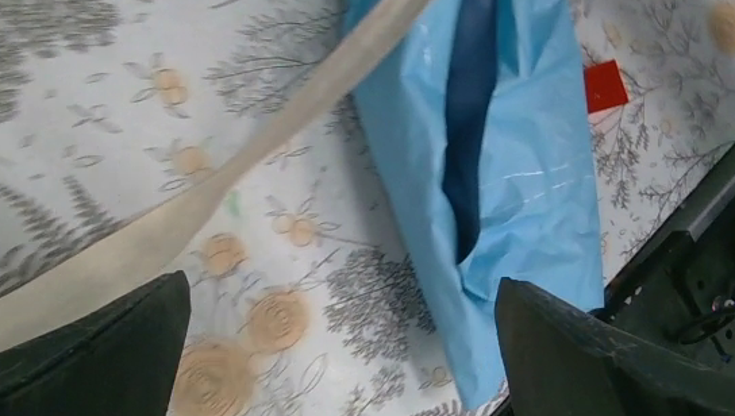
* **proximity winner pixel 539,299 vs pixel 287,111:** pixel 539,299
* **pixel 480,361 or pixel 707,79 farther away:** pixel 707,79
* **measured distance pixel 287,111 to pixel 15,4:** 11.8 centimeters
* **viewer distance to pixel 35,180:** 22.8 centimeters
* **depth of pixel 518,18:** 25.4 centimeters
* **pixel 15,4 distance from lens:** 23.0 centimeters
